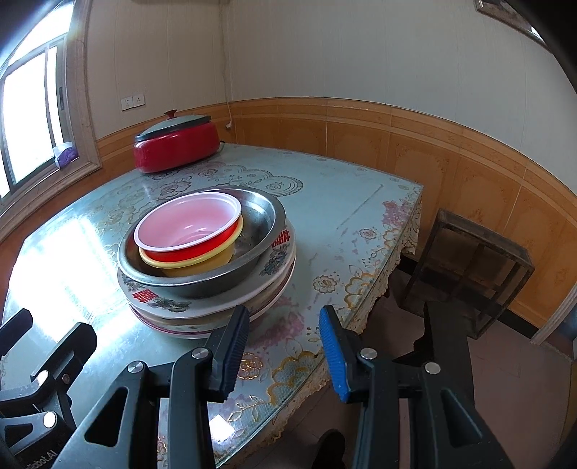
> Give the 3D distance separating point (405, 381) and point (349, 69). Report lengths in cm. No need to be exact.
Roughly 137 cm in a straight line.
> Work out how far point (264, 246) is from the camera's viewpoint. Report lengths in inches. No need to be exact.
I'd say 7 in.
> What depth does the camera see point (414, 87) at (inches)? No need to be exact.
It's roughly 29 in from the lens.
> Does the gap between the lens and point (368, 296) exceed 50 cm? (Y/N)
N
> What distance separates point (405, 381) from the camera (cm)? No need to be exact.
That's 6 cm.
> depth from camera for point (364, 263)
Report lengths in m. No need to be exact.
Around 0.27 m.
